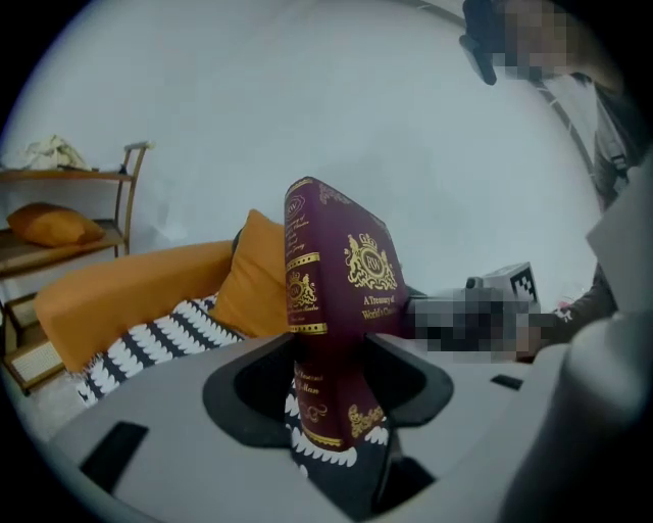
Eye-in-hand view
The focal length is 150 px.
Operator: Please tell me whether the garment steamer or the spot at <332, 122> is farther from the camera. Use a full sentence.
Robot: I'd need a view that shows the garment steamer, and this one doesn't.
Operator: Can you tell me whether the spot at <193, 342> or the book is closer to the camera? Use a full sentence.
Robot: Of the spot at <193, 342> and the book, the one in front from the camera's view is the book.
